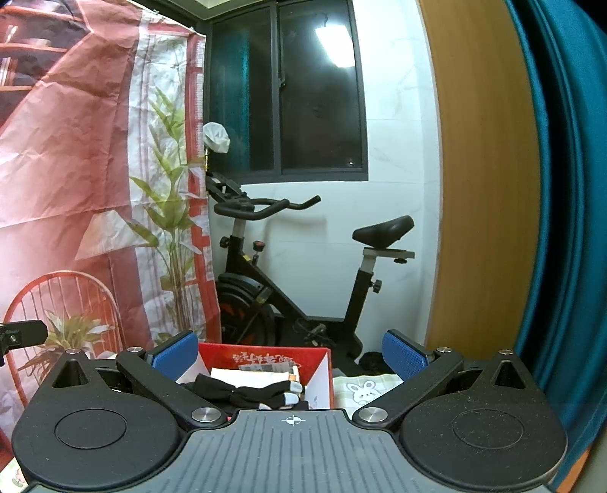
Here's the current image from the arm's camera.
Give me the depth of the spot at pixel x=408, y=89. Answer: 41.8 in
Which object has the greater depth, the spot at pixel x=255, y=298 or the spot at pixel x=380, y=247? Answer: the spot at pixel x=255, y=298
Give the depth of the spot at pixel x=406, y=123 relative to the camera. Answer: 43.9 in
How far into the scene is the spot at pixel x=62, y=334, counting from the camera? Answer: 22.1 in
